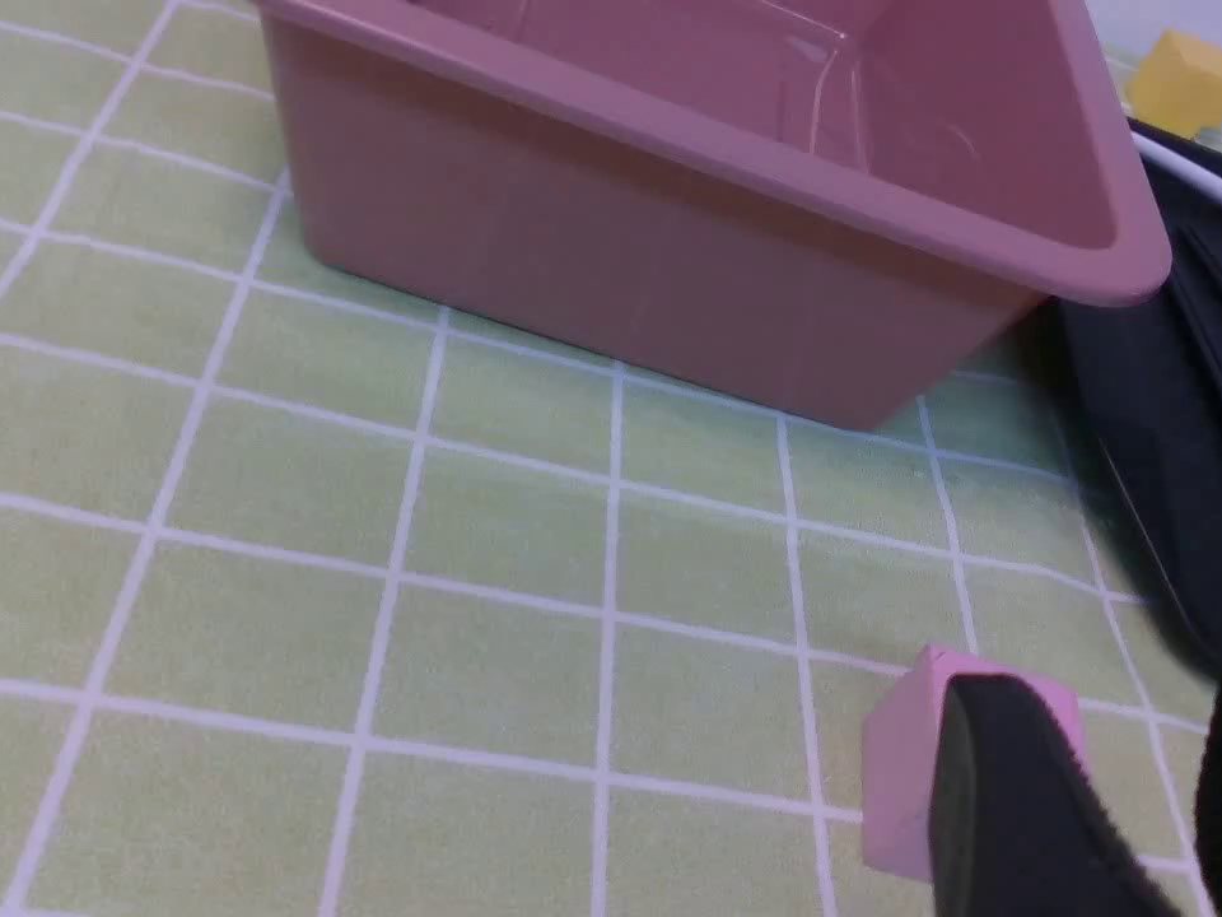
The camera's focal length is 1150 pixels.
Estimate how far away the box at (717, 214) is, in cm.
28.3
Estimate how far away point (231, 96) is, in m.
0.338
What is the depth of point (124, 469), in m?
0.245
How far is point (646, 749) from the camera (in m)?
0.244
